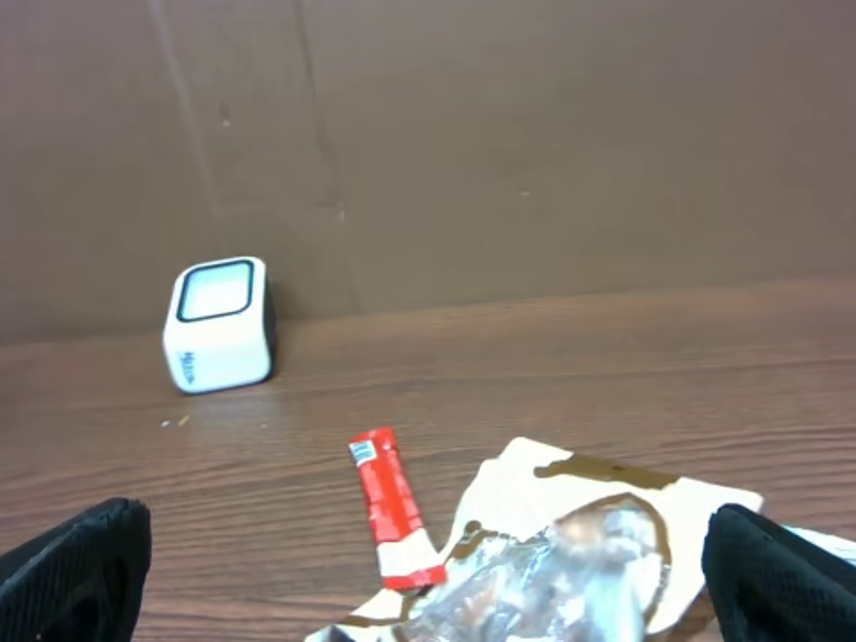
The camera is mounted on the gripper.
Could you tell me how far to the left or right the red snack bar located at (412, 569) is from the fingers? Left: 1.0 cm.
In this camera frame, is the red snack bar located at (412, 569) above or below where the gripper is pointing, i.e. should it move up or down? Down.
